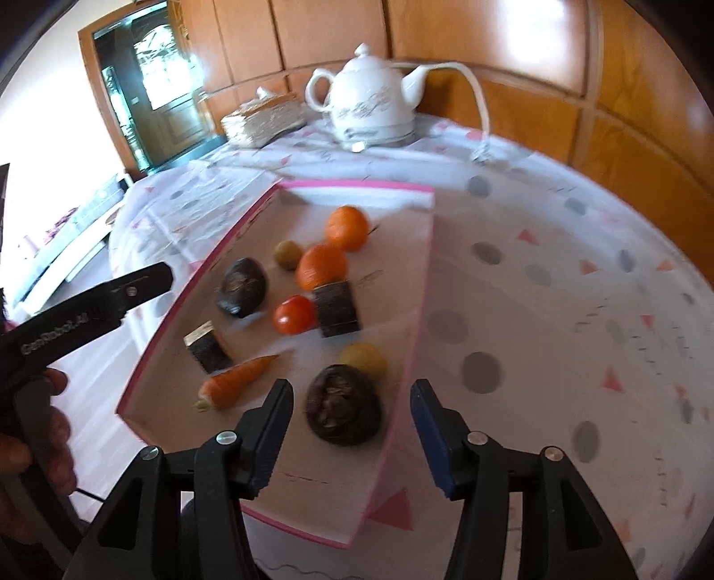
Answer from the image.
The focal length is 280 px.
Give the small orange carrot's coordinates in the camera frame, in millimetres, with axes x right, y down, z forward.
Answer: (-84, 53, 156)
